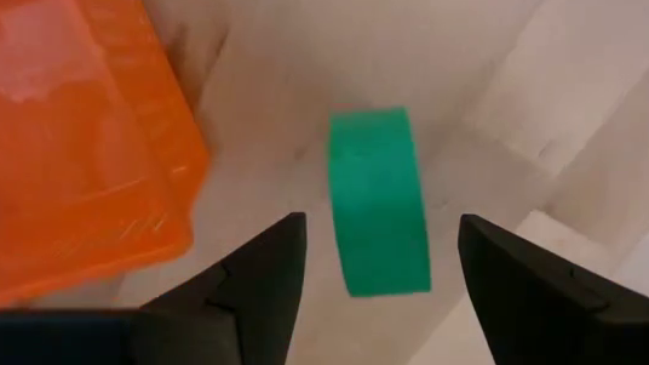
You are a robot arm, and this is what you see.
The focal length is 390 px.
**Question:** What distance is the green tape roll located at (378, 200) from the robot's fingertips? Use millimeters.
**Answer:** 12 millimeters

